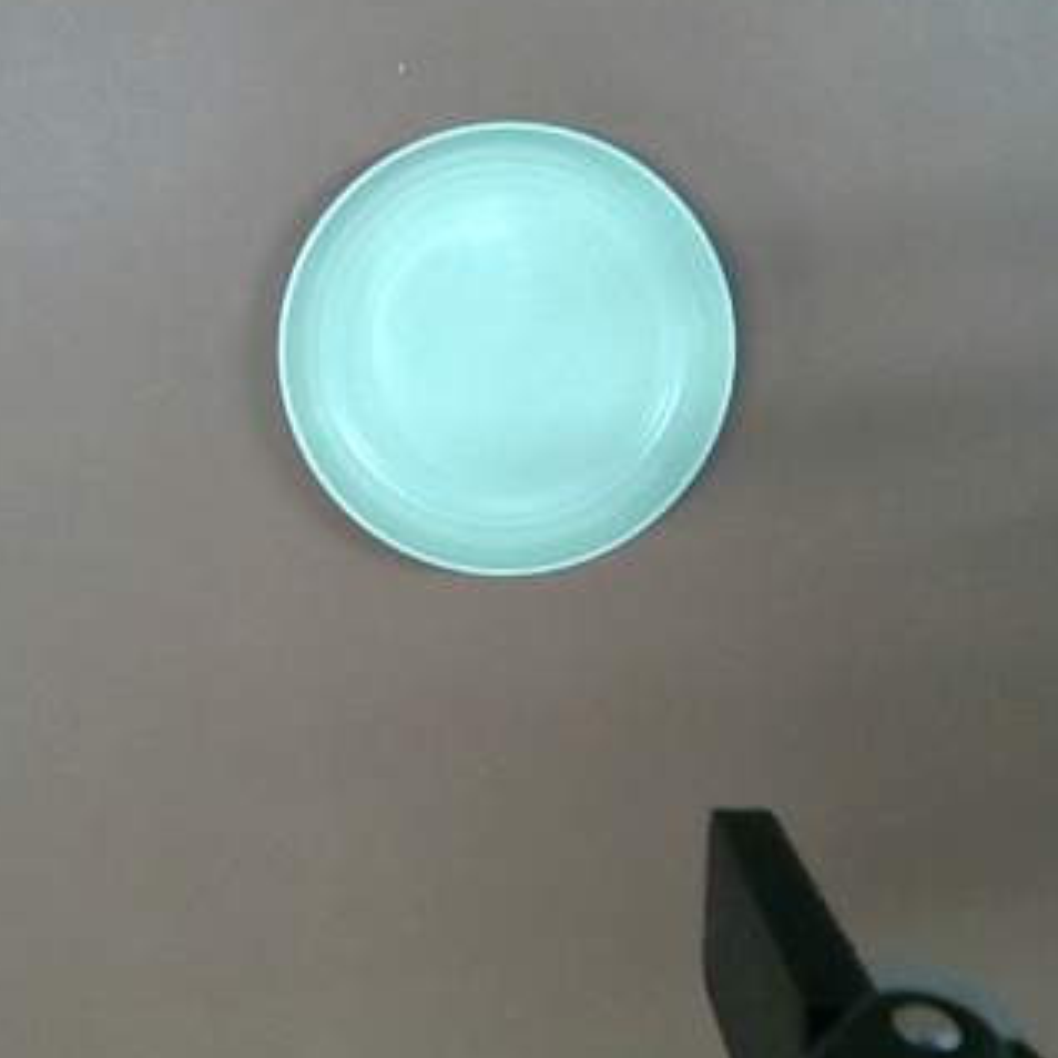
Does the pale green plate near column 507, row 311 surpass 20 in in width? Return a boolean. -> False
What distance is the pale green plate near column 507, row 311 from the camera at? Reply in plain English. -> The depth is 21.3 in.
